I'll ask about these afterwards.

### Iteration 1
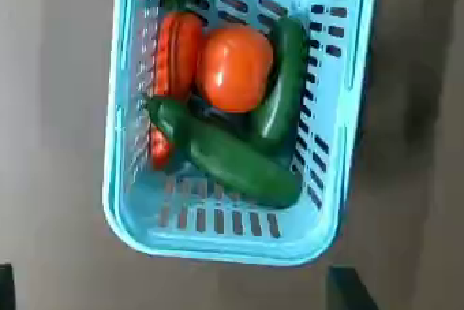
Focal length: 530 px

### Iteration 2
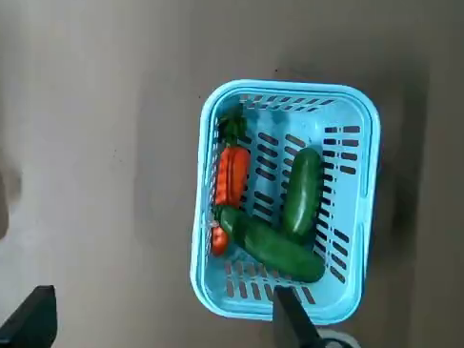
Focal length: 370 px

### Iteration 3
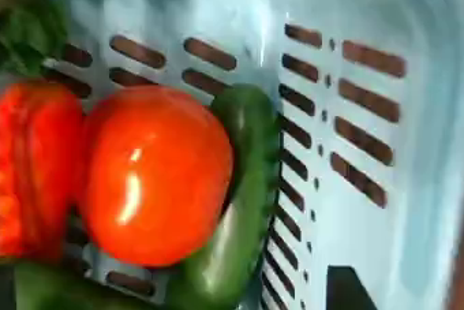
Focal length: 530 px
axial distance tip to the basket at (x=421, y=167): 2.9 cm
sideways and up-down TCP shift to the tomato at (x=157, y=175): 1.3 cm to the left; 0.4 cm up
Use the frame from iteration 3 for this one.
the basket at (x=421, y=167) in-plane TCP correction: 8.3 cm to the right; 2.3 cm up
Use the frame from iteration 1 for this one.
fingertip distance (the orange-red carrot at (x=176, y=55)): 38.0 cm
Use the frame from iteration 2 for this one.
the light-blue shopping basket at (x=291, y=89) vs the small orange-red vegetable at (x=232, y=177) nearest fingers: the light-blue shopping basket
